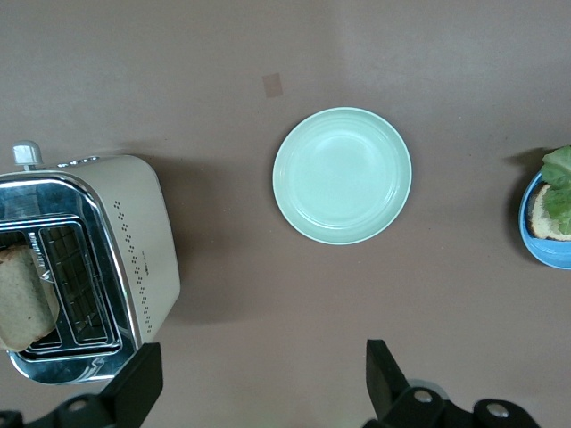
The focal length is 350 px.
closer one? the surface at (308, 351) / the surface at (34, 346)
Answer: the surface at (34, 346)
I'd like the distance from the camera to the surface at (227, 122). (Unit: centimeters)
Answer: approx. 49.2 centimeters
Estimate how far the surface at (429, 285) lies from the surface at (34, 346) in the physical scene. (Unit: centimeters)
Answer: approx. 55.2 centimeters
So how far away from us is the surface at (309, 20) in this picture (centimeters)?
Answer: approx. 45.6 centimeters
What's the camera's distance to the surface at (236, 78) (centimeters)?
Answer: approx. 47.5 centimeters
